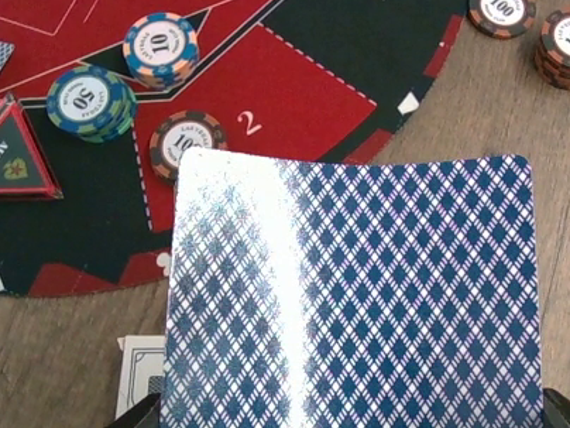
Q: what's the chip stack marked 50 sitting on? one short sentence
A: The stack marked 50 is on the red and black game mat.
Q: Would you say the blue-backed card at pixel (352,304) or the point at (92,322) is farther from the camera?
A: The point at (92,322)
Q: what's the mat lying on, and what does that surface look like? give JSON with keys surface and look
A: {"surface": "table or floor-like flat surface", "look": "brown wood grain"}
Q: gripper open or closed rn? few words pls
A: Open, fingertips far apart
